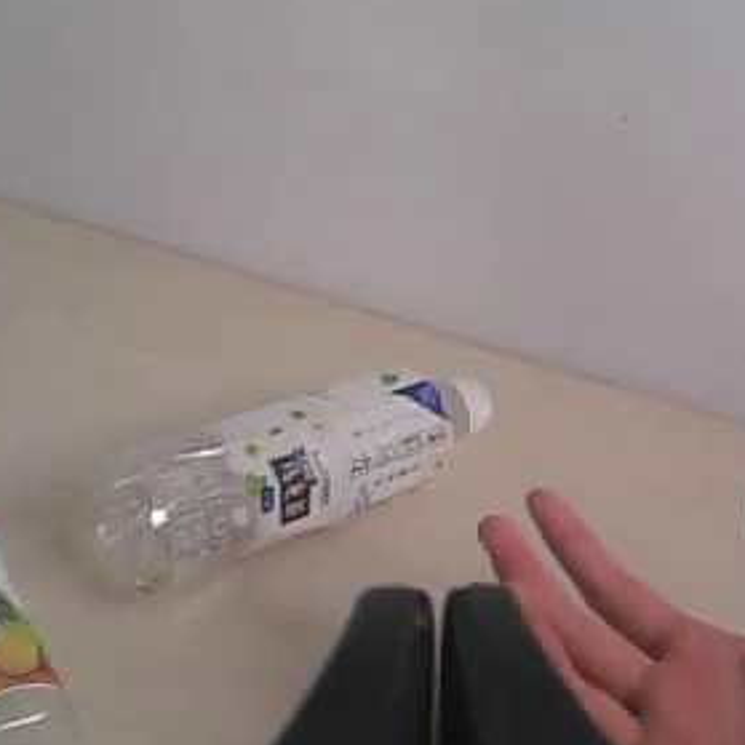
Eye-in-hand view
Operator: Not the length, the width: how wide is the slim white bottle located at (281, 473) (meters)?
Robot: 0.061 meters.
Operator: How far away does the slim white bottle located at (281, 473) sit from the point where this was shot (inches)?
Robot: 23.0 inches.
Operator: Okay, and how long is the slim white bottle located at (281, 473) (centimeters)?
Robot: 21.5 centimeters.
